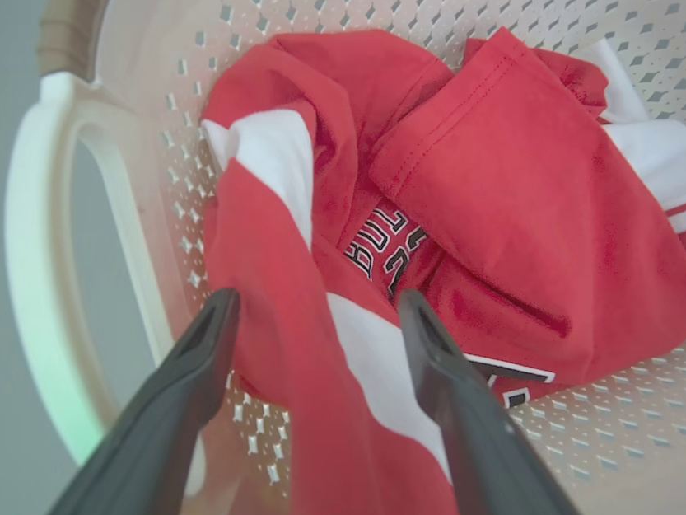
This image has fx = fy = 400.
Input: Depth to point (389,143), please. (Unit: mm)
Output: 188
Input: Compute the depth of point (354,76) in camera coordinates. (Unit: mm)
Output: 185
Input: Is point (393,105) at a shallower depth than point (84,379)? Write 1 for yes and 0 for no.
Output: 0
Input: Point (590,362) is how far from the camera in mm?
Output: 198
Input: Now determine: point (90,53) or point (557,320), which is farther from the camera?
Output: point (557,320)
